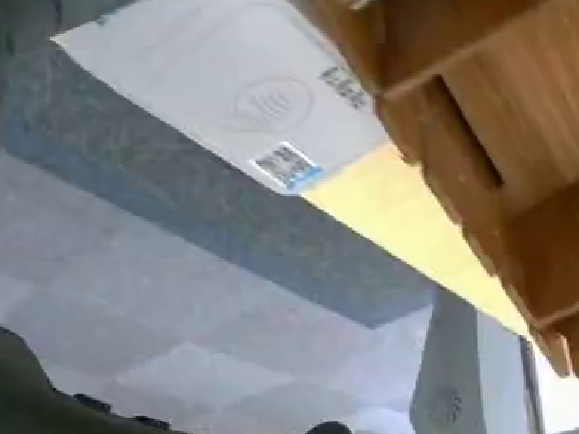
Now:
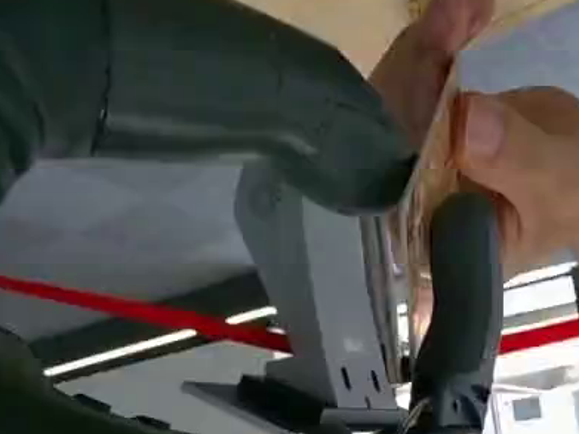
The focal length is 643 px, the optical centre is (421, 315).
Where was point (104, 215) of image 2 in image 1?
[253, 392]
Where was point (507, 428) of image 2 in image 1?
out of view
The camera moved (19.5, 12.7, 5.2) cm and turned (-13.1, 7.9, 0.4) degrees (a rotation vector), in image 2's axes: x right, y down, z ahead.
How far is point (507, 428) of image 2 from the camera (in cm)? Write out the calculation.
Same point in image 1: out of view, so can't triangulate
Depth by eye: about 417.0 cm
